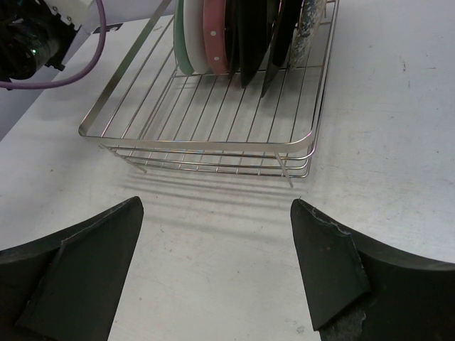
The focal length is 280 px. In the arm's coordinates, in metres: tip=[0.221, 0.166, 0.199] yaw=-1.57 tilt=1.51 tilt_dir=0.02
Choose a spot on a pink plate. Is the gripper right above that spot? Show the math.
Pink plate: at (210, 40)
Spot straight below the gripper: (280, 286)
Error right in the picture ≈ -0.041 m
Error up in the picture ≈ 0.297 m
Picture right, in the arm's axes = (cos(yaw), sin(yaw)) = (cos(-1.57), sin(-1.57)) = (0.001, -1.000)
Picture up, in the arm's axes = (-sin(yaw), cos(yaw)) = (1.000, 0.001)
Move = error right × picture right + error up × picture up = -0.041 × (0.001, -1.000) + 0.297 × (1.000, 0.001) = (0.297, 0.041) m
Goal = tip + move = (0.221, 0.166) + (0.297, 0.041) = (0.518, 0.207) m
Distance to move = √(0.297² + 0.041²) = 0.300 m
Lined up (within 0.02 m)? 0.300 ≥ 0.02, so no
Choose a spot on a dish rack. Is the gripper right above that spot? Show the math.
Dish rack: at (158, 117)
Spot straight below the gripper: (280, 286)
Error right in the picture ≈ -0.188 m
Error up in the picture ≈ 0.306 m
Picture right, in the arm's axes = (cos(yaw), sin(yaw)) = (cos(-1.57), sin(-1.57)) = (0.001, -1.000)
Picture up, in the arm's axes = (-sin(yaw), cos(yaw)) = (1.000, 0.001)
Move = error right × picture right + error up × picture up = -0.188 × (0.001, -1.000) + 0.306 × (1.000, 0.001) = (0.306, 0.188) m
Goal = tip + move = (0.221, 0.166) + (0.306, 0.188) = (0.527, 0.354) m
Distance to move = √(0.306² + 0.188²) = 0.359 m
Lined up (within 0.02 m)? 0.359 ≥ 0.02, so no
